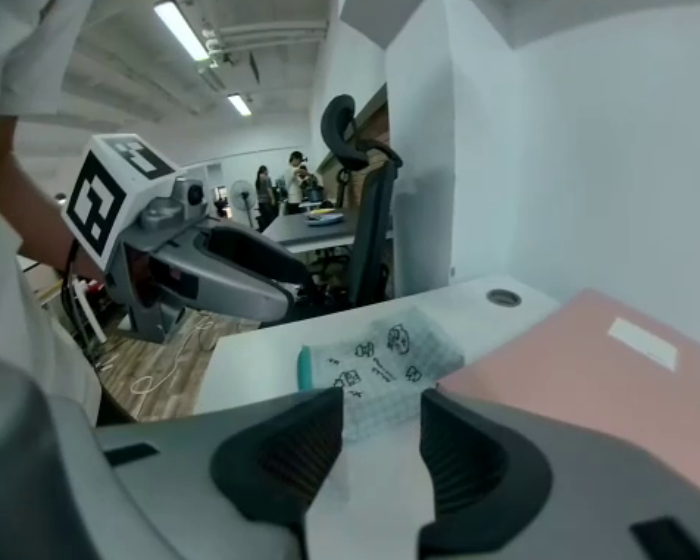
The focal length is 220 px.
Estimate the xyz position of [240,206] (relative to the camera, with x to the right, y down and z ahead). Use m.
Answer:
(-2.309, -1.515, 4.417)

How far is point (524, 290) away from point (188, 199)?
1.769 ft

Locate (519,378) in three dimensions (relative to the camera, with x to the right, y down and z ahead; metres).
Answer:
(0.139, 0.084, 0.143)

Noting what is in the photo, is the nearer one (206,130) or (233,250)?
(233,250)

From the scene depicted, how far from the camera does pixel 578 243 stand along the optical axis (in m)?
0.31

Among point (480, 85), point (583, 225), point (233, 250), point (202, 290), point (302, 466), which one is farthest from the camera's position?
point (480, 85)

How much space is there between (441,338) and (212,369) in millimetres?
312

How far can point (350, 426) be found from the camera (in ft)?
0.61

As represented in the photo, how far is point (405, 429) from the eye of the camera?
0.600 ft

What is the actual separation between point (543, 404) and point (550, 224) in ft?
1.48

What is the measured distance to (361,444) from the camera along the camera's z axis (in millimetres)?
177

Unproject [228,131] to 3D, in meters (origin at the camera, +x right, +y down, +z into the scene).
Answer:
(-2.694, -3.141, 4.098)

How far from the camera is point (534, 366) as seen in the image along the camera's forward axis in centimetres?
14.8

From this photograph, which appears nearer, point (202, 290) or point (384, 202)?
point (202, 290)

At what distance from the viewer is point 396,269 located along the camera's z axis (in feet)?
2.96

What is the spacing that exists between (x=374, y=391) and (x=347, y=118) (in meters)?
0.58

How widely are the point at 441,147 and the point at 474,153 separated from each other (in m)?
0.08

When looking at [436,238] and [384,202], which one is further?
[436,238]

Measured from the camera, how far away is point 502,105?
0.36m

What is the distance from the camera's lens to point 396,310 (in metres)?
0.38

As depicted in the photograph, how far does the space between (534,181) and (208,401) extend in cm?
72.3

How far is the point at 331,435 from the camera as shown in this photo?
100 millimetres

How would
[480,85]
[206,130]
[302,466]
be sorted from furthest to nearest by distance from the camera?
[206,130]
[480,85]
[302,466]
